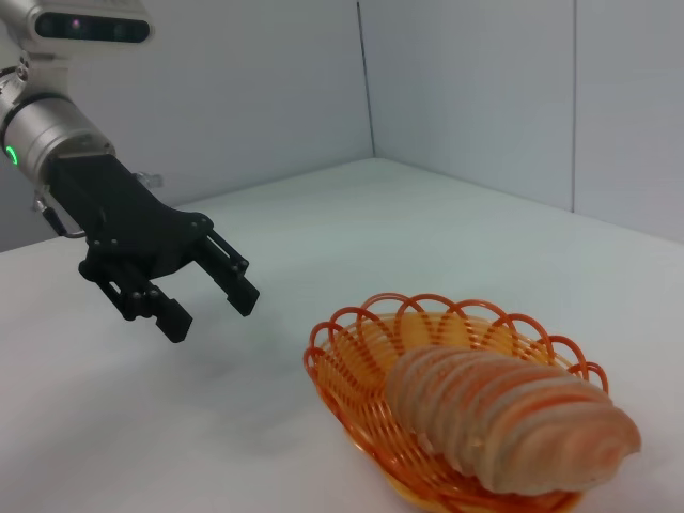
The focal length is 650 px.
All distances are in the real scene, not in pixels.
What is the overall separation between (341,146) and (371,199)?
190mm

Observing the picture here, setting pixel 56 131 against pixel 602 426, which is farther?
pixel 56 131

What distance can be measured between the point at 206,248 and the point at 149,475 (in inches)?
5.17

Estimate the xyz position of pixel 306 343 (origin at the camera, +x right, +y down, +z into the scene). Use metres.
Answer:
(-0.031, 0.062, 0.469)

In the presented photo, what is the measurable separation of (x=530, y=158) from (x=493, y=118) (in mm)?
66

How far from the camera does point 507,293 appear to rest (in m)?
0.501

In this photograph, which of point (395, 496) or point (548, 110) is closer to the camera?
point (395, 496)

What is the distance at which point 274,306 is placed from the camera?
1.748ft

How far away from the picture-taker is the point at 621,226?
59.1 centimetres

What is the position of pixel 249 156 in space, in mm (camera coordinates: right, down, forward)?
(-134, -137, 875)

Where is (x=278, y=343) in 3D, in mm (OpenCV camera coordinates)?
(-52, 63, 474)

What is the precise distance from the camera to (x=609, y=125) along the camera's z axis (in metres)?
0.566

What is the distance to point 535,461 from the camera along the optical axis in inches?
9.82

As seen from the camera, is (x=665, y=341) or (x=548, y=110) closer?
(x=665, y=341)

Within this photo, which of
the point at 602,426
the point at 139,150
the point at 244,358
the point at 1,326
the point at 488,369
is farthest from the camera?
the point at 139,150

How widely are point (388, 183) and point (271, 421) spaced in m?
0.488

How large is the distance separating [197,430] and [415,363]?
0.484 feet

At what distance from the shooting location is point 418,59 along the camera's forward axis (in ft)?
2.584

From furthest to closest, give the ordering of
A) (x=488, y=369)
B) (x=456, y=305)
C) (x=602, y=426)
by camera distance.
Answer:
(x=456, y=305) > (x=488, y=369) > (x=602, y=426)

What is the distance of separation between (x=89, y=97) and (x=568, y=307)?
591 mm

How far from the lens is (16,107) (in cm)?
39.3

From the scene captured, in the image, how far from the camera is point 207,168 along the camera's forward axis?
2.803 ft

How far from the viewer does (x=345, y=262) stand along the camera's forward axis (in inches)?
23.66
